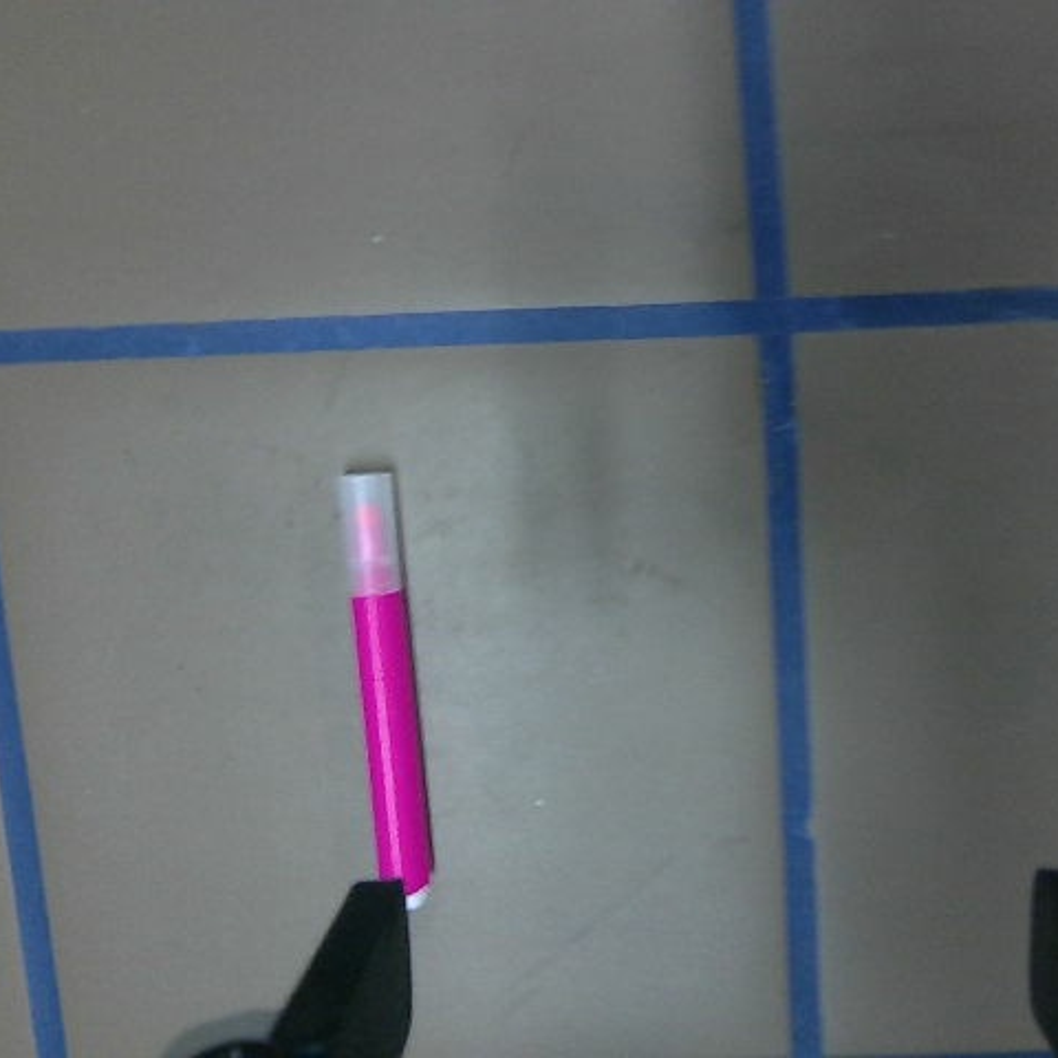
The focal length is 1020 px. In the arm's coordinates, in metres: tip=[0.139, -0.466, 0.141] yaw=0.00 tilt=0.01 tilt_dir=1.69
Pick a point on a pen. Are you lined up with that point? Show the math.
Pen: pixel (366, 494)
Where the gripper would land: (679, 672)
Error right in the image ≈ -0.091 m
Error up in the image ≈ 0.057 m
Image right, in the arm's axes = (cos(yaw), sin(yaw)) = (cos(0.00), sin(0.00)) = (1.000, 0.000)
Image up, in the arm's axes = (-sin(yaw), cos(yaw)) = (0.000, 1.000)
Move = error right × image right + error up × image up = -0.091 × (1.000, 0.000) + 0.057 × (0.000, 1.000) = (-0.091, 0.057) m
Target = tip + move = (0.139, -0.466) + (-0.091, 0.057) = (0.048, -0.409) m
Length of the move = √((-0.091)² + 0.057²) = 0.107 m
Lined up (within 0.02 m)? 0.107 ≥ 0.02, so no
